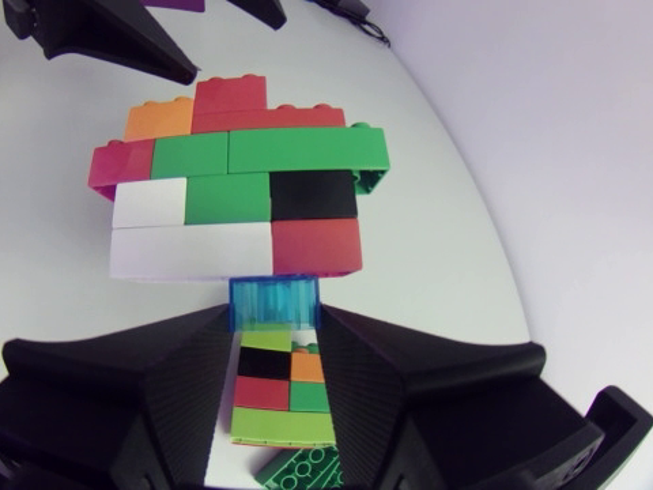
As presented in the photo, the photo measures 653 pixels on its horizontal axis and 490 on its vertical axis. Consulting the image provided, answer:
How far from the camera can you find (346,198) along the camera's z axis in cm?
11.2

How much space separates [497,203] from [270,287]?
24.97 inches

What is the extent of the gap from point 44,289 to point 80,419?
213 mm

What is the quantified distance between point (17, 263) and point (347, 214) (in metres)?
0.244

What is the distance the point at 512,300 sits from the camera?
512mm

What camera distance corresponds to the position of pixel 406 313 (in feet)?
1.118

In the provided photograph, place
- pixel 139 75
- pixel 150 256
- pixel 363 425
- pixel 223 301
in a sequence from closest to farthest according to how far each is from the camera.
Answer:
pixel 363 425 → pixel 150 256 → pixel 223 301 → pixel 139 75

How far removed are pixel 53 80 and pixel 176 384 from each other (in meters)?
0.378

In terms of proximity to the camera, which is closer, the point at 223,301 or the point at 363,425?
the point at 363,425

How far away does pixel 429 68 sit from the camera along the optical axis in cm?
68.3

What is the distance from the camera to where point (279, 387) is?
0.554ft

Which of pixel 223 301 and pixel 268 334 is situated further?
pixel 223 301

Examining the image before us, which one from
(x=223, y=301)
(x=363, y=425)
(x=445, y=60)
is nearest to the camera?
(x=363, y=425)

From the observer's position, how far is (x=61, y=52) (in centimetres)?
8.2

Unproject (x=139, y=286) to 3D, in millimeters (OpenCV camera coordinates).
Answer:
(-140, 33, 202)

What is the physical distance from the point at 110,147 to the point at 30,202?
0.548ft

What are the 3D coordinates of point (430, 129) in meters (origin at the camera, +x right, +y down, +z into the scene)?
(0.229, -0.240, 0.605)

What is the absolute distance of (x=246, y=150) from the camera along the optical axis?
0.110m

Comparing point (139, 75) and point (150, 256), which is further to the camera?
point (139, 75)

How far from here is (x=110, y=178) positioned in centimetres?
9.8

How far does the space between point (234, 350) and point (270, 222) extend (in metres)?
0.158

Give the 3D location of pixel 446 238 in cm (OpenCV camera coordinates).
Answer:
(18.6, -0.8, 45.3)

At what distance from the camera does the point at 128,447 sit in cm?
2.9
